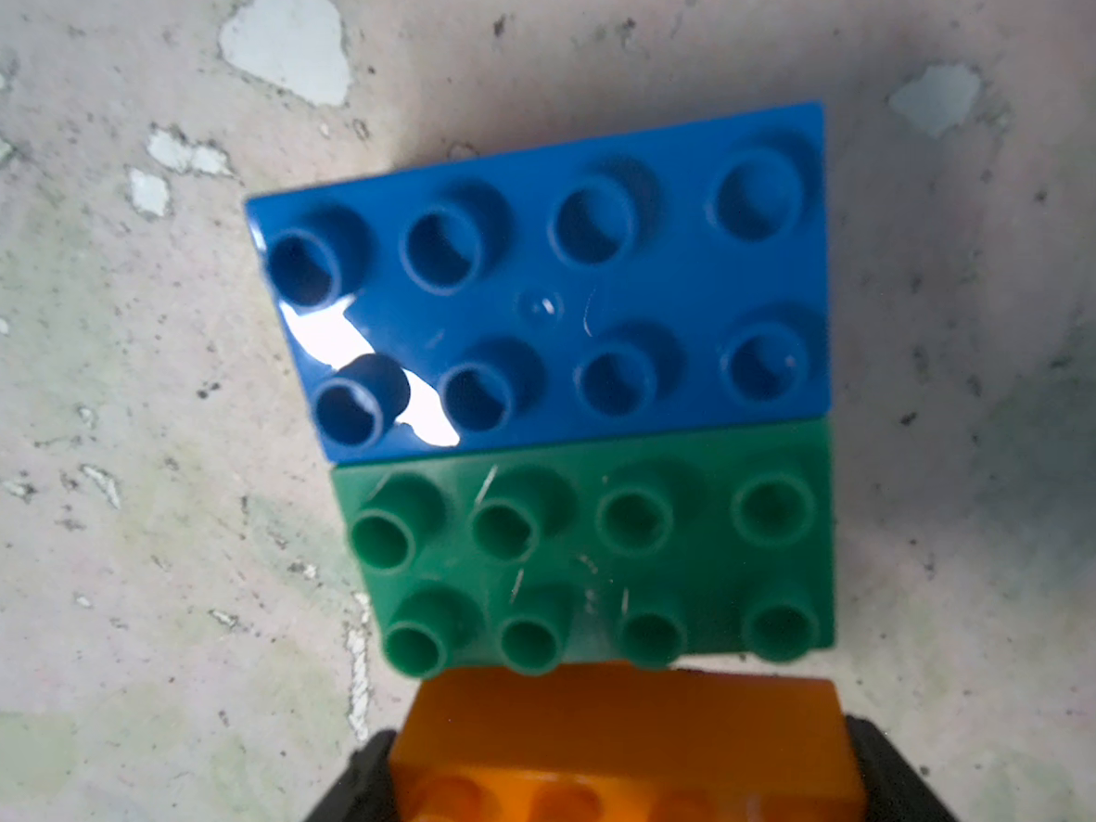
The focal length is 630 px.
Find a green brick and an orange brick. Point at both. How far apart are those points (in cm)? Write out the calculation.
Green brick: at (595, 550), depth ≈ 8.0 cm
Orange brick: at (622, 718), depth ≈ 8.6 cm
Offset across the image ≈ 2.3 cm
Depth offset = 8.6 - 8.0 = 0.6 cm
Total distance = sqrt(offset across the image^2 + depth offset^2) = sqrt(2.3^2 + 0.6^2) = 2.4 cm
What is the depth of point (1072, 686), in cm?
12.8
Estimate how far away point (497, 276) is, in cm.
7.1
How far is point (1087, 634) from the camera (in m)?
0.123
